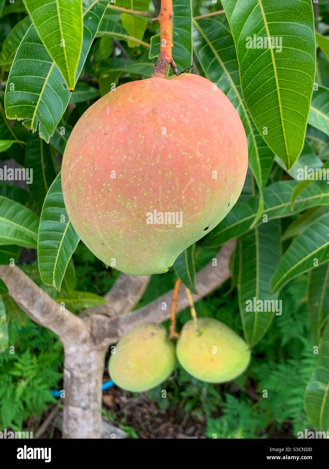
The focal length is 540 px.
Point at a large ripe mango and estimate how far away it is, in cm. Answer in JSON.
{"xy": [153, 170], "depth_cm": 33.1}
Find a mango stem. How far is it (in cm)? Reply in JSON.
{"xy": [174, 310], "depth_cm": 61.9}
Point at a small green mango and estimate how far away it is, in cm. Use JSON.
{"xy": [212, 351], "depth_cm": 59.0}
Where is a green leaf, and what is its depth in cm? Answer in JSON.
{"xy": [228, 82], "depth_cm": 44.0}
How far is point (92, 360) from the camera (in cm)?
69.8
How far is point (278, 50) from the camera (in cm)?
35.6
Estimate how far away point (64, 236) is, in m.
0.44
